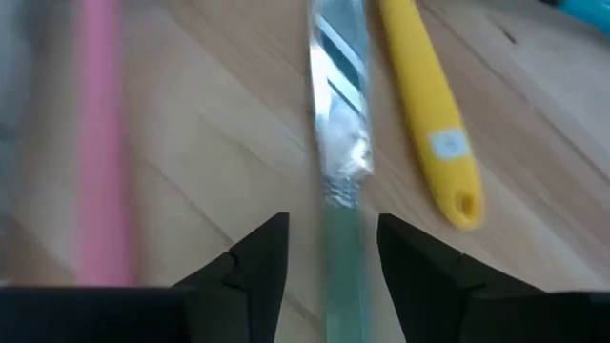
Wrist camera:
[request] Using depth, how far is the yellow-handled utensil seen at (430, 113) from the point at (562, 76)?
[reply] 0.07 m
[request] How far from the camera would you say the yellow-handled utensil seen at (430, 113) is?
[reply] 0.11 m
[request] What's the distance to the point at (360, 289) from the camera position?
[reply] 0.11 m
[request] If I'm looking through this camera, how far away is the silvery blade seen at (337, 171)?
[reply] 0.11 m
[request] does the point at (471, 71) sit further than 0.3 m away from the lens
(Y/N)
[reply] N
